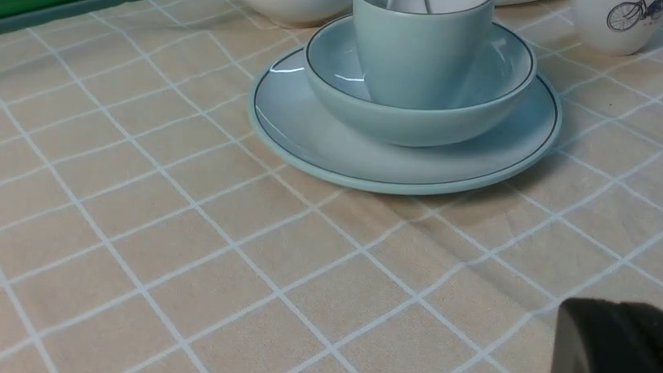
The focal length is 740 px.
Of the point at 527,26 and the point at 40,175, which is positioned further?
the point at 527,26

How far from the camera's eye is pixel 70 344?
31.0 centimetres

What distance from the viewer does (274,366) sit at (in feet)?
0.986

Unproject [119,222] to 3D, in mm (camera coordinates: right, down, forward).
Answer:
(-106, 18, 371)

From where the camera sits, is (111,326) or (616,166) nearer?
(111,326)

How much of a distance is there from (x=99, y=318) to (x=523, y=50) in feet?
0.860

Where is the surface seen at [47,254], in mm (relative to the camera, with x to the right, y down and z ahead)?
(-134, 32, 353)

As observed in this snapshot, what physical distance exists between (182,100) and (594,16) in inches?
10.97

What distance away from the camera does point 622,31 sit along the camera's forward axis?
491mm

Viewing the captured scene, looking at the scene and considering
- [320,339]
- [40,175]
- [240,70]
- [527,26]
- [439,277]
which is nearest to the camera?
[320,339]

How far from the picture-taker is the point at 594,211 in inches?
14.81

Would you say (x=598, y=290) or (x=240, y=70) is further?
(x=240, y=70)

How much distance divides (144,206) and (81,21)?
0.770 feet

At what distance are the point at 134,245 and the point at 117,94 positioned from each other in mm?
148

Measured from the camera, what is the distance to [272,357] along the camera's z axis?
30.3cm

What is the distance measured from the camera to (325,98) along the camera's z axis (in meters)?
0.382

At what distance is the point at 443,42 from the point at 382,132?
0.055 metres

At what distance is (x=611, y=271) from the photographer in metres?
0.342

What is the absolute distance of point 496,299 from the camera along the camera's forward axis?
1.076ft

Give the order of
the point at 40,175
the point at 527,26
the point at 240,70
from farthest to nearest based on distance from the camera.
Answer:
the point at 527,26, the point at 240,70, the point at 40,175

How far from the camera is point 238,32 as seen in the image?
0.531m

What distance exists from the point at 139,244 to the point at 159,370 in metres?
0.078

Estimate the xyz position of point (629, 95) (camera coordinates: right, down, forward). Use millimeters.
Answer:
(190, -58, 468)
